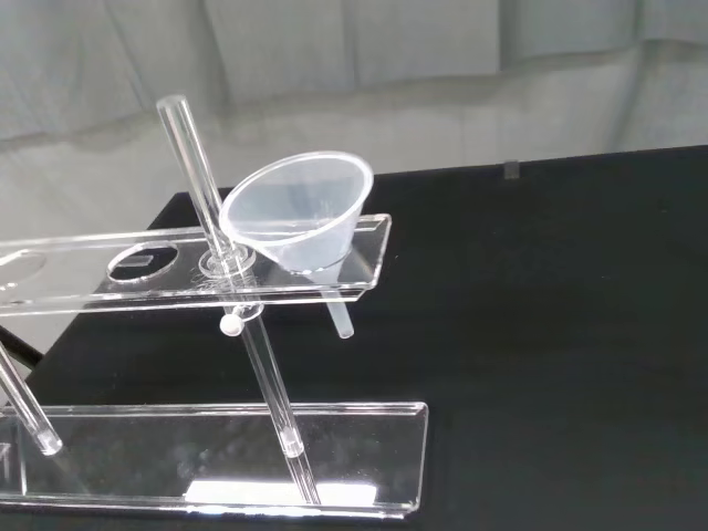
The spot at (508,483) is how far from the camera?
46.4 cm

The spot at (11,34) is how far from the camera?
114.5 cm

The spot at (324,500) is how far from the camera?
47.5 cm

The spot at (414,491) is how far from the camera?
46.7 cm

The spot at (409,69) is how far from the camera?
112.2 cm

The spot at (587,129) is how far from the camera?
124.5 cm

